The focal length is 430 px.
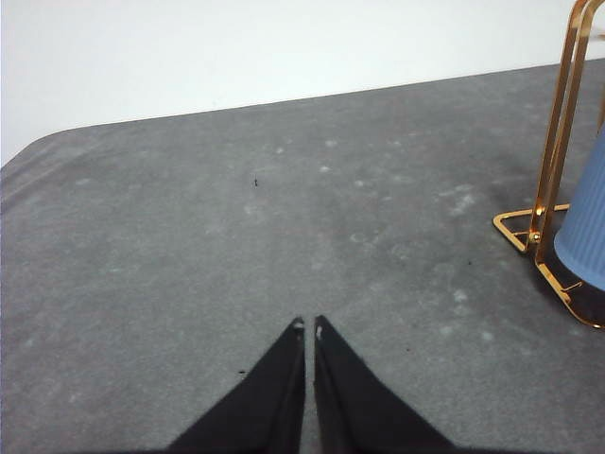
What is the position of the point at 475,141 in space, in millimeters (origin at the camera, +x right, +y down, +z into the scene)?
(191, -99, 494)

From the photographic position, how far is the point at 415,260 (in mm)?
328

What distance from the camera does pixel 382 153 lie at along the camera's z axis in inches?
19.51

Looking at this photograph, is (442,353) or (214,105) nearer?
(442,353)

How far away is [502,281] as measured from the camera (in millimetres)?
300

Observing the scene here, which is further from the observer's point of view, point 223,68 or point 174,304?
point 223,68

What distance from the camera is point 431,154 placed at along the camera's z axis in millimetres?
479

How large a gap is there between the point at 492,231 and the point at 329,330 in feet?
0.911

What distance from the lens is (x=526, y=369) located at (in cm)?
24.0

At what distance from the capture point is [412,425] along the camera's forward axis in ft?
0.238

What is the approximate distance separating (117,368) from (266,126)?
41.7cm

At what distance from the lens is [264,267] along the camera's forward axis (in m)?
0.340

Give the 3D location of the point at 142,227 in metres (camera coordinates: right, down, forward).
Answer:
(-0.160, 0.000, 0.411)

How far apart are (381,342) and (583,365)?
111 millimetres

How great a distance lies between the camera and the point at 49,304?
0.330 metres

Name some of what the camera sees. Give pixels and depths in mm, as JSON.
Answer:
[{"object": "cupholder", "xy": [558, 142], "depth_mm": 265}]

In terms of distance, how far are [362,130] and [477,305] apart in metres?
0.333

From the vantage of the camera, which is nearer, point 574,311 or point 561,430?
point 561,430
